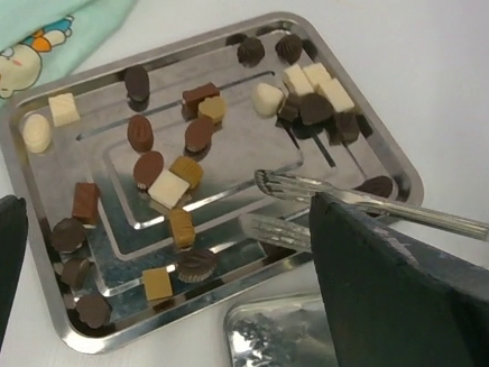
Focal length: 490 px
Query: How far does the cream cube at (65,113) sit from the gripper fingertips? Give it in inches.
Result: 13.2 inches
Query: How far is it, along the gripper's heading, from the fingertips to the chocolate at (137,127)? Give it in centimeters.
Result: 22.5 centimeters
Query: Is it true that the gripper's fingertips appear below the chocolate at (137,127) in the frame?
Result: yes
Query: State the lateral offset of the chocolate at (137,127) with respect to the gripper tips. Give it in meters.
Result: 0.031 meters to the left
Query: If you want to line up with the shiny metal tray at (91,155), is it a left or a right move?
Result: left
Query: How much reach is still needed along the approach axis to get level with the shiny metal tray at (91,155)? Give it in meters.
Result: 0.202 meters
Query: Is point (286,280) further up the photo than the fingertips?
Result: no
